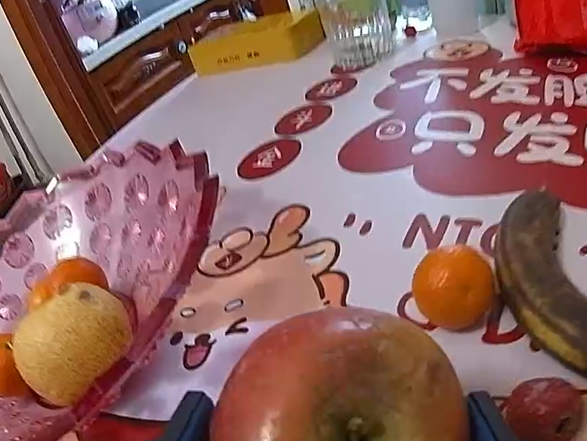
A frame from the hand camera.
Q: Which of these is longer in real life, the orange at x=454, y=280 or the apple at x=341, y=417?
Options: the orange | the apple
A: the apple
Q: Which is true of the apple compared with the yellow box at x=282, y=38: it is farther from the camera, or it is closer to the camera?
Options: closer | farther
A: closer
Q: For the yellow box at x=282, y=38, the stationary target, which direction must the banana be moved horizontally in the image?
Options: right | left
A: left
Q: Tell me whether the yellow box at x=282, y=38 needs to go down or up in the image to reach the orange at x=454, y=280.
Options: up | down
A: down
